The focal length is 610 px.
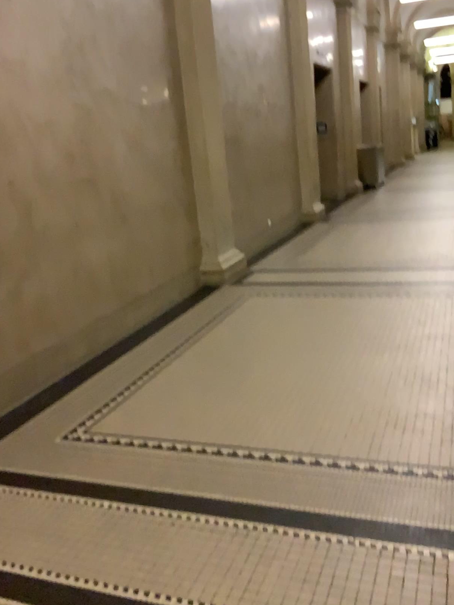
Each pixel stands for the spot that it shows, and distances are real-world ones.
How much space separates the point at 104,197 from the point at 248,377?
1.98m

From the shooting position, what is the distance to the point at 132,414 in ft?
10.8

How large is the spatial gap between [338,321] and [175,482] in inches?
86.0

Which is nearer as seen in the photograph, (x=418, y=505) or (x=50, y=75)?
(x=418, y=505)

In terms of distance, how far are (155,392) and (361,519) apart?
62.6 inches

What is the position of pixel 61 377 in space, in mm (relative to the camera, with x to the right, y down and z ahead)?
(-1060, 484, 3931)

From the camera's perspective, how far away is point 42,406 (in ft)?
11.6

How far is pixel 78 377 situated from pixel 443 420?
220 centimetres

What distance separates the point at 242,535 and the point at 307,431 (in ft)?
2.60

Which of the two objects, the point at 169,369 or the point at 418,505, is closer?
the point at 418,505

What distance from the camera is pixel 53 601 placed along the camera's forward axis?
6.66 ft

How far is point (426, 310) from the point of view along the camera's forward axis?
4466mm

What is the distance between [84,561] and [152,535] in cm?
25

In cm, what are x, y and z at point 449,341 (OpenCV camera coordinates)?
(140, 24, 382)

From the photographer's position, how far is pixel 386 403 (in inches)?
122

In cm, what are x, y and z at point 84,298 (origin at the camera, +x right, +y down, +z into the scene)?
(-105, -3, 449)

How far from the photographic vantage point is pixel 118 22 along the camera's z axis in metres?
4.81

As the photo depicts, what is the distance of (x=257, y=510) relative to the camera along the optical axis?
7.78 feet

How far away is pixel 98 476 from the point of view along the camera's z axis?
2.74 metres

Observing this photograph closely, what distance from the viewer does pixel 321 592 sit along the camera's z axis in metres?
1.93
